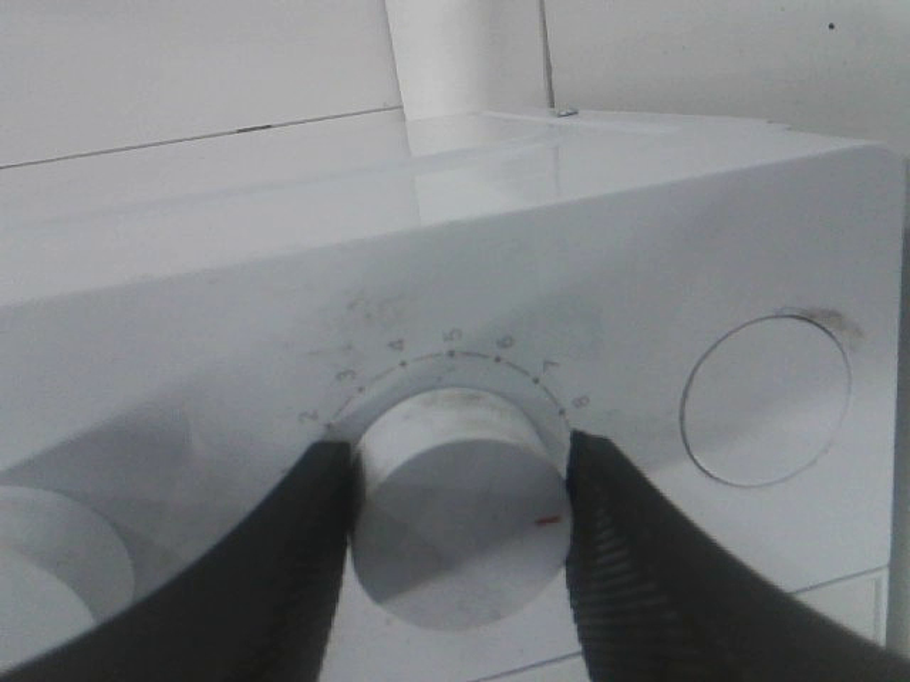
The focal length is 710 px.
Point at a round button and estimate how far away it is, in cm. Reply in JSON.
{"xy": [767, 402], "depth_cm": 13.8}
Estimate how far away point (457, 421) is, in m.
0.11
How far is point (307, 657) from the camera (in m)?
0.09
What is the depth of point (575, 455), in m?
0.11
